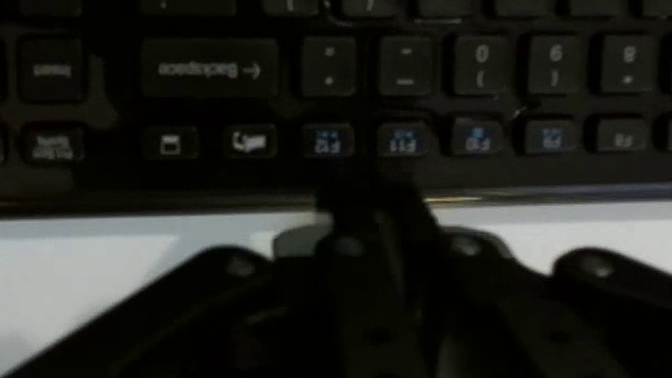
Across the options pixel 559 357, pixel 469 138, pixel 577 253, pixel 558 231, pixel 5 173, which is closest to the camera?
pixel 559 357

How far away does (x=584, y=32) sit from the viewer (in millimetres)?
204

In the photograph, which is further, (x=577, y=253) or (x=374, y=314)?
(x=577, y=253)

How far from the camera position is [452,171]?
20.4cm

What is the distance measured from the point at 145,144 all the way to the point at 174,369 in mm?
88

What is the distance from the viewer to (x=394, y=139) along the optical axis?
196mm

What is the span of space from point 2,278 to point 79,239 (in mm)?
24

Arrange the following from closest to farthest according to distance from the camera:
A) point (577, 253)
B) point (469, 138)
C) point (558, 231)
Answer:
point (577, 253) → point (469, 138) → point (558, 231)

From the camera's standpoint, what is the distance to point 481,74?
0.198m

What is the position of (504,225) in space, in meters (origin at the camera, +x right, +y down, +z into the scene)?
(0.046, 0.010, 0.230)

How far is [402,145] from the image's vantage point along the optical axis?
197 mm

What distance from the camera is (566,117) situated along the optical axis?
20.7 centimetres

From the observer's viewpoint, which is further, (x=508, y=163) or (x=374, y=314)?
(x=508, y=163)

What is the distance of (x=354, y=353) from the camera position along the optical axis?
97mm

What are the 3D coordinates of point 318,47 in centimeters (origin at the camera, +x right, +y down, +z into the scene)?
(-0.4, -3.4, 18.6)

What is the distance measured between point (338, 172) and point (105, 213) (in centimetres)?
5.9

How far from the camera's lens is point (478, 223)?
227mm

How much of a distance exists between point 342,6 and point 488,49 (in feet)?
0.124

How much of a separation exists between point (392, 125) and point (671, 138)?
0.238 ft

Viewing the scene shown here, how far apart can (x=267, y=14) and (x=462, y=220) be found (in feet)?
0.271

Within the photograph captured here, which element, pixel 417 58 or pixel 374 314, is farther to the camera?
pixel 417 58

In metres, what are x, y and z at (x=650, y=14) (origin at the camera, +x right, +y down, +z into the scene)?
(0.076, -0.043, 0.204)

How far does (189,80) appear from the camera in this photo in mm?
180
